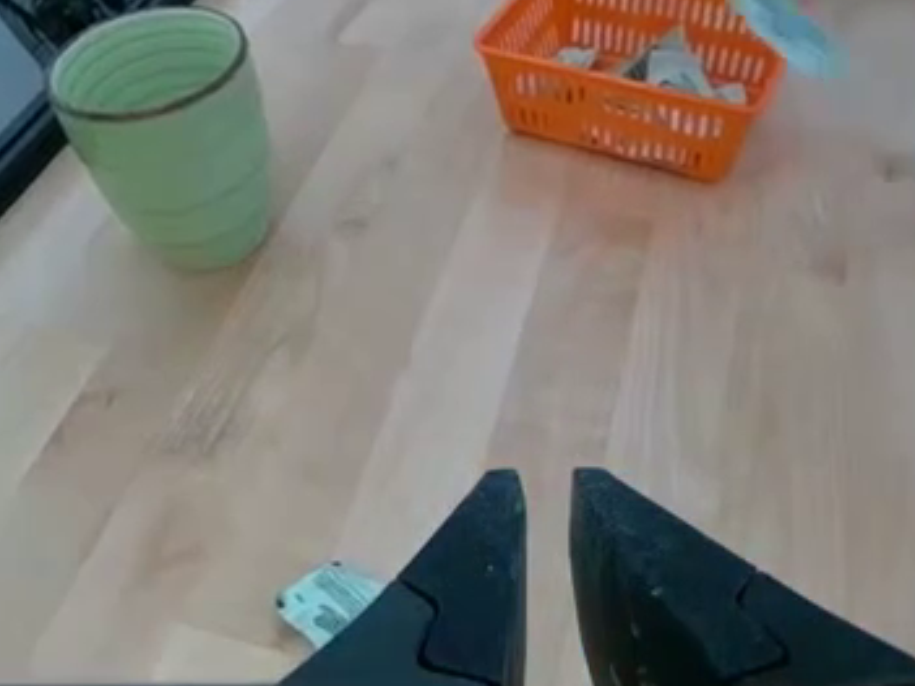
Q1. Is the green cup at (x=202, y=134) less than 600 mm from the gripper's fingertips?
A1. Yes

